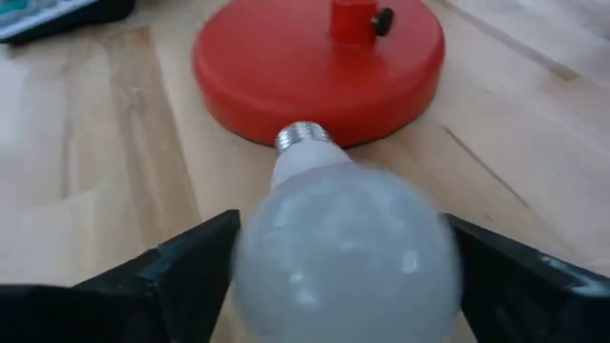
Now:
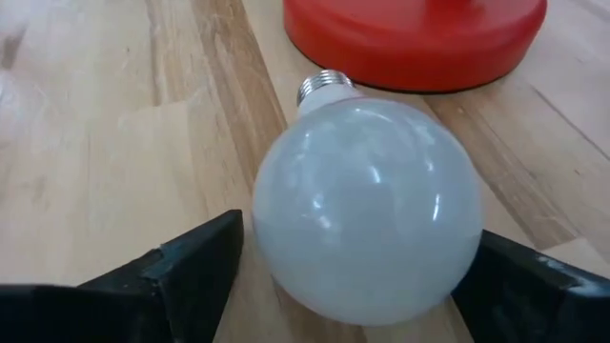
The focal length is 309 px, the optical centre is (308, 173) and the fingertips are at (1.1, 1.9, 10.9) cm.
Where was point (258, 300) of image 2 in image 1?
out of view
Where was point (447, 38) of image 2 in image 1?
[361, 92]
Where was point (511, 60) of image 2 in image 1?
[423, 100]
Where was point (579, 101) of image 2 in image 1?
[487, 135]
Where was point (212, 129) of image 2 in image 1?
[119, 217]
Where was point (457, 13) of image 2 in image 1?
[367, 68]
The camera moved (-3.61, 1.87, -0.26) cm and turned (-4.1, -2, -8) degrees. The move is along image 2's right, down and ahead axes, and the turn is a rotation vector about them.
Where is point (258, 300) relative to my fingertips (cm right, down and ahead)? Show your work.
Same point in image 1: out of view, so can't triangulate
Depth by eye ≈ 9.9 cm
Right of the camera = (x - centre x) · depth / focal length = (258 - 308) · 9.9 / 309 = -1.6 cm
Down from the camera = (y - centre y) · depth / focal length = (300 - 173) · 9.9 / 309 = 4.1 cm
Offset = (right, down, depth) - fingertips = (-1.6, 4.1, 9.9) - (1.1, 1.9, 10.9) = (-2.7, 2.2, -1.0) cm
Between the fingers? maybe
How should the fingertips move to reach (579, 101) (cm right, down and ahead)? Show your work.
Same point in image 1: (487, 135)
Lens distortion: small
Corrected for the turn = (487, 135) rotated by (4.1, 2, 8) degrees = (509, 138)
Disparity in x = 509 - 579 = -70 px
Pixels from centre = 509 - 308 = 201 px
Depth = (focal length · move right - pixels from centre · move ahead) / disparity = (309 · (-3.61) - 201 · (-0.26)) / (-70) = (-1115.49 - (-52.26)) / (-70) = -1063.23 / (-70) = 15.2 cm
Right of the camera ≈ 13.5 cm
Down from the camera ≈ -3.6 cm
Offset = (right, down, depth) - fingertips = (13.5, -3.6, 15.2) - (1.1, 1.9, 10.9) = (12.4, -5.5, 4.3) cm
Between the fingers? no
